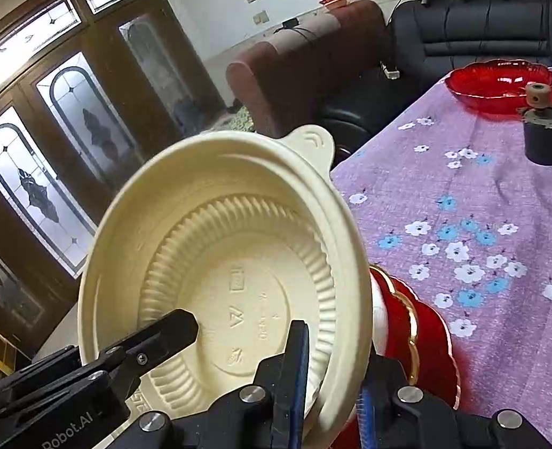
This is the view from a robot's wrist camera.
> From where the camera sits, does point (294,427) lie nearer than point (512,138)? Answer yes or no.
Yes.
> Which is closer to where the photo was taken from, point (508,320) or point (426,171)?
Point (508,320).
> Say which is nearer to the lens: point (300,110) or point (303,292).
Point (303,292).
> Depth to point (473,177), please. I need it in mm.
329 mm.
